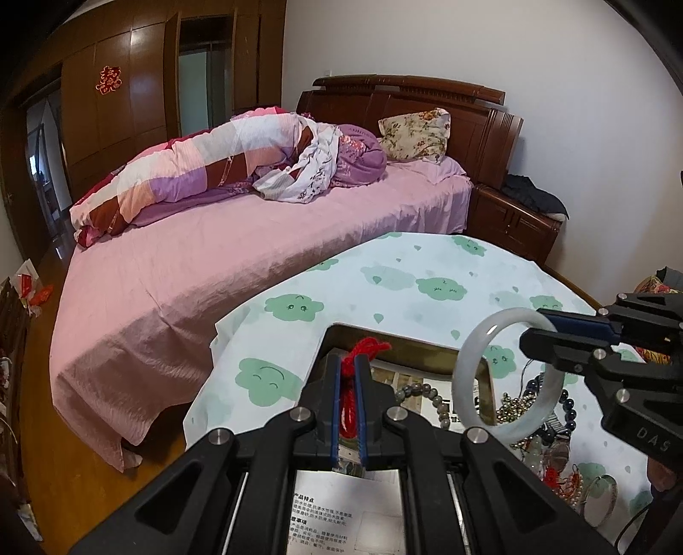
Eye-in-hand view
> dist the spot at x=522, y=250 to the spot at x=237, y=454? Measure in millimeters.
Around 1500 mm.
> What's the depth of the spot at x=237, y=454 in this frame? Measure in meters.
Close to 0.063 m.
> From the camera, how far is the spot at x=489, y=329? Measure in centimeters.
Close to 11.2 cm.
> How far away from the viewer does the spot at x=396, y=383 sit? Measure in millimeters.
It's roughly 230 mm from the lens.
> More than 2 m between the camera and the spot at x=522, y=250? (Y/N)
N
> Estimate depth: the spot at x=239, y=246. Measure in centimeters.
About 66.5 cm from the camera.
